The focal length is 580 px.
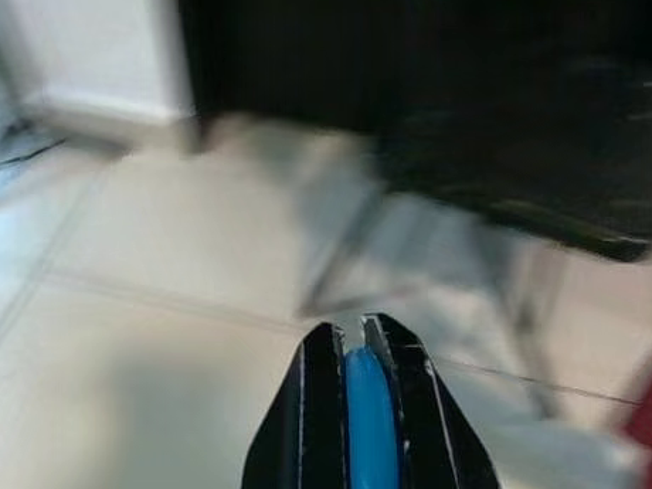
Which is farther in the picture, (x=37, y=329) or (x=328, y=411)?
(x=37, y=329)

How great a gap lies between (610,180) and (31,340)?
925 millimetres

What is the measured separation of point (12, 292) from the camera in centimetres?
100.4

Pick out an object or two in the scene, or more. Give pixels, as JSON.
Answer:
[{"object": "blue hanger", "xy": [372, 448]}]

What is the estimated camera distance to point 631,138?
80.1 centimetres

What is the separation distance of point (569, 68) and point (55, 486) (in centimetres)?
96.7

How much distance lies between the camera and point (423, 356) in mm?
91

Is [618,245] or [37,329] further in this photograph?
[37,329]

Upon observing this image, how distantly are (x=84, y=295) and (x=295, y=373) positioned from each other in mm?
1016

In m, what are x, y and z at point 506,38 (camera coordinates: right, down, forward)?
(0.270, -0.307, 0.871)

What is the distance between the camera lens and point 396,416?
79 millimetres

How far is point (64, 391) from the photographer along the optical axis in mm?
904

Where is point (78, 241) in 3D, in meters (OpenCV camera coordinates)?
(-0.464, -0.005, 1.075)

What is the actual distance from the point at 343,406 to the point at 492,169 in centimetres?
76.1

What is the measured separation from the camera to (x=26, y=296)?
3.283 feet

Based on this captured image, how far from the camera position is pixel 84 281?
1026mm

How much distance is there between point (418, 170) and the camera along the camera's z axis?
0.80 meters
